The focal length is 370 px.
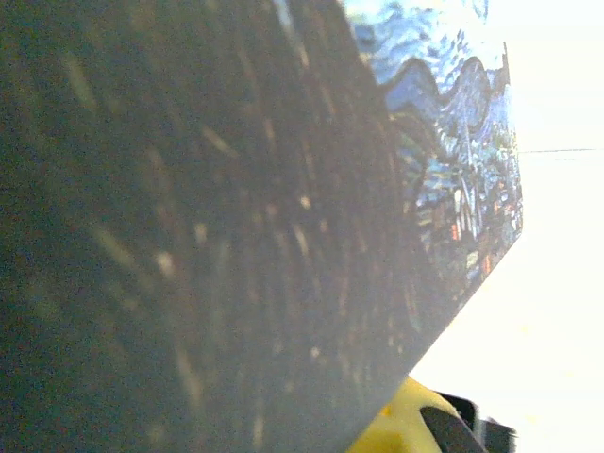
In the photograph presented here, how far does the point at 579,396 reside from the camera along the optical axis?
591 mm

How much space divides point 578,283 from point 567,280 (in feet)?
0.055

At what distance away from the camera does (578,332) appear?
0.620 metres

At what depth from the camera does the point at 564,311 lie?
637mm

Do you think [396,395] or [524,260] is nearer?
[396,395]

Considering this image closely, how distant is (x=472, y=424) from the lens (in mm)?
232

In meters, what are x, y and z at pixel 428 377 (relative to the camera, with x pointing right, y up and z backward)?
(0.237, -0.271, -0.665)

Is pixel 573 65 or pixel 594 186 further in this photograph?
pixel 594 186

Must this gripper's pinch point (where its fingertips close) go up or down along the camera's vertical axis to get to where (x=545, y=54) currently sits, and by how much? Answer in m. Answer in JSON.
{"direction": "up", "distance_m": 0.289}

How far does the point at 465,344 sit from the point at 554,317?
156 millimetres

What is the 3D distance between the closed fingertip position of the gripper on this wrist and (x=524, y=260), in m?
0.726

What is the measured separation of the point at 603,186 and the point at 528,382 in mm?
389

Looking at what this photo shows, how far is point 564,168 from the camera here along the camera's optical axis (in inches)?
28.17

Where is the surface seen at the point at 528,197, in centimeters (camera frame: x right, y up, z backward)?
(45.3, 5.8, -72.0)

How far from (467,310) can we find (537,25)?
1.535ft

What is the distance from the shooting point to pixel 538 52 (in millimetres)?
538

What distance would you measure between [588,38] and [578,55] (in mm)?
29

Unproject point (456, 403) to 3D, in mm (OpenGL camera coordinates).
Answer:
(104, -116, -242)

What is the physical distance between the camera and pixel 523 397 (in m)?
0.612

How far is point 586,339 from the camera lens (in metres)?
0.614

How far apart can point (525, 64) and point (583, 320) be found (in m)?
0.434

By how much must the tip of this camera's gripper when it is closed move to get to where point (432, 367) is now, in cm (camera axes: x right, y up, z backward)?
(24.4, -21.9, -57.6)

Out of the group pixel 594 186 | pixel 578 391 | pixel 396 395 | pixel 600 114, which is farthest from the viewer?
pixel 594 186

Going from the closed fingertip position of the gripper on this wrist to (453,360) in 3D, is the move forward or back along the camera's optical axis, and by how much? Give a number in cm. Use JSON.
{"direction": "forward", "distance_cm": 56.9}

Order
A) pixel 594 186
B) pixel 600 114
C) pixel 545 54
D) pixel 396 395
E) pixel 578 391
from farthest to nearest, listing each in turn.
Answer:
pixel 594 186
pixel 600 114
pixel 578 391
pixel 545 54
pixel 396 395

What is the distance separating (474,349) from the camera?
659 millimetres
